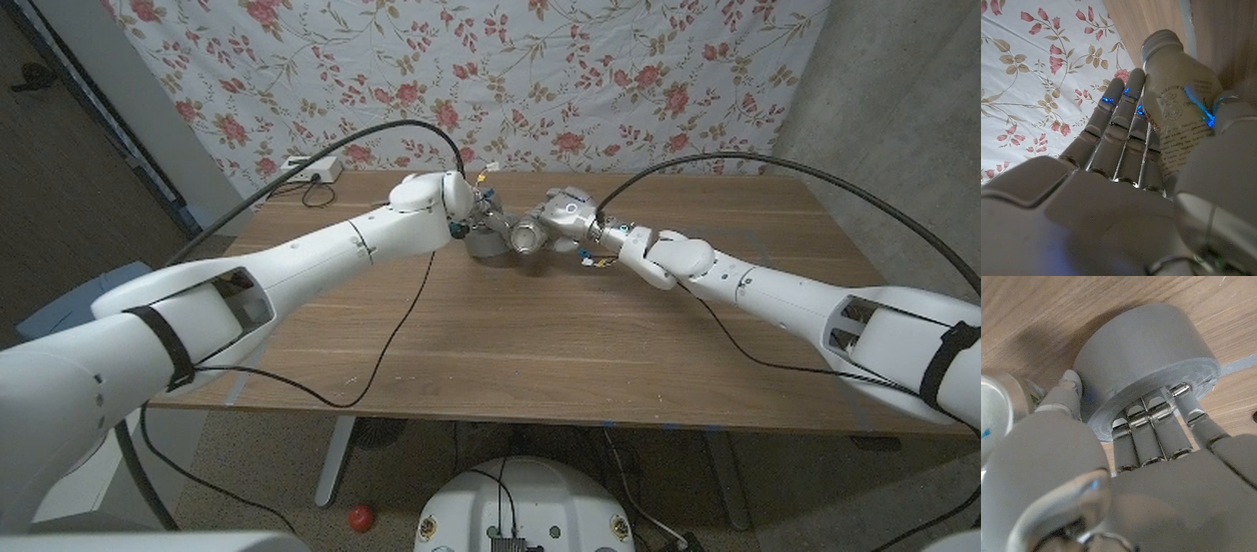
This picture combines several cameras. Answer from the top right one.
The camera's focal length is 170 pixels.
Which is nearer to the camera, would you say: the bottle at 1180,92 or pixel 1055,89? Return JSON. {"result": "bottle at 1180,92"}
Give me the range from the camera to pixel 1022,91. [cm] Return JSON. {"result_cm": 42.1}
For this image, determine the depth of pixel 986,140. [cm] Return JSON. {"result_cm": 44.7}
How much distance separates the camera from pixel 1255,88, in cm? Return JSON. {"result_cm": 16.2}
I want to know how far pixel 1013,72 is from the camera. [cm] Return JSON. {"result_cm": 39.0}
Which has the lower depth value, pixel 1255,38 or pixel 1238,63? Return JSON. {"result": "pixel 1255,38"}
